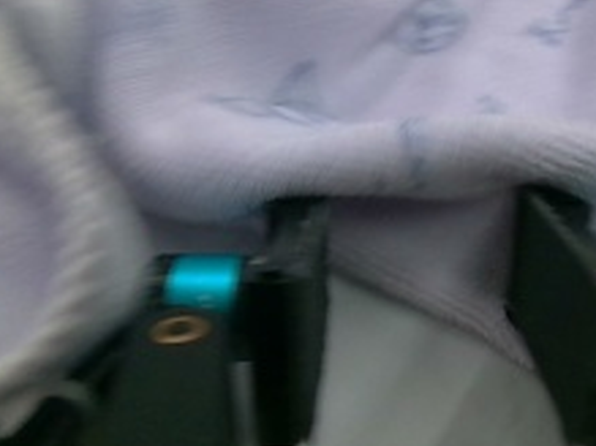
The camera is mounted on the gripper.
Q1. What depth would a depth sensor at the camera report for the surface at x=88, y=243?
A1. 3.7 in

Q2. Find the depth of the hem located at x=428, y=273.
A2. 3.8 in

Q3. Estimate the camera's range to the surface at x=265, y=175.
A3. 3.8 in

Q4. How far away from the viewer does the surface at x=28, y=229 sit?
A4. 3.9 in

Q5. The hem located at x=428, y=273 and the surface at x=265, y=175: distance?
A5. 1.2 in

